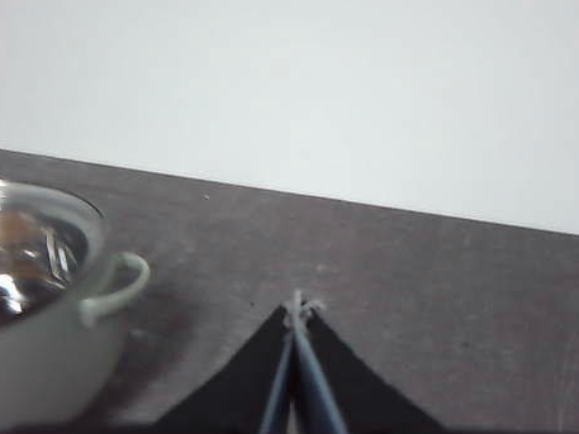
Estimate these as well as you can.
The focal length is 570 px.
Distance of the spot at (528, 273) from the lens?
67.9 cm

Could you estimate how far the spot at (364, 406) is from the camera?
8.5 cm

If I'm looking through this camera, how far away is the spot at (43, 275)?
51.3 cm

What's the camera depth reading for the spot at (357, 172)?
81.3 cm

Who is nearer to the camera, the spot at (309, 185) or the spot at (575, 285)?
the spot at (575, 285)

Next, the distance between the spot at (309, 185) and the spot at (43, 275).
42.6 cm

